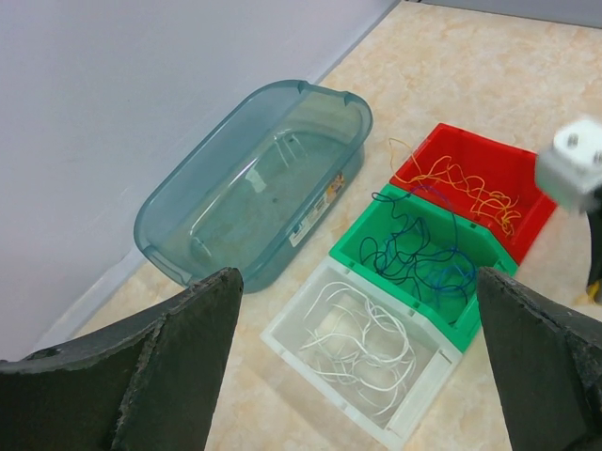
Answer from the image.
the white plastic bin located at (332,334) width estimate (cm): 12
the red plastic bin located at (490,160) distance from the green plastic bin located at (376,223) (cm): 17
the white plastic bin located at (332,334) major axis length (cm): 18
